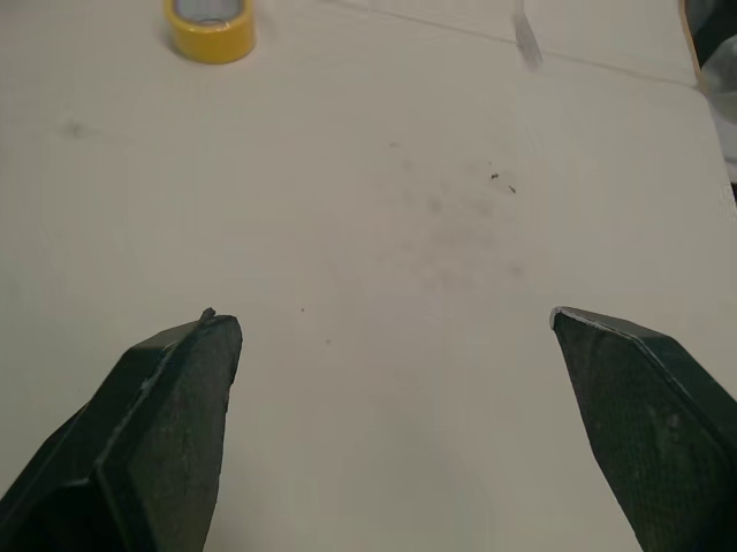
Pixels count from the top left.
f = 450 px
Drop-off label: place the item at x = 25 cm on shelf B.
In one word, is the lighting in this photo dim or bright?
Dim

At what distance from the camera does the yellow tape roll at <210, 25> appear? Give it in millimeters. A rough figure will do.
236

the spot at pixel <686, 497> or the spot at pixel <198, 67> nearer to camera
spot at pixel <686, 497>

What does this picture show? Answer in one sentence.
Two dark gripper fingers are held apart over a pale, slightly smudged surface, with a yellow roll, apparently of tape, at the top edge.

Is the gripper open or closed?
It is open

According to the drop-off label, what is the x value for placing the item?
25 cm

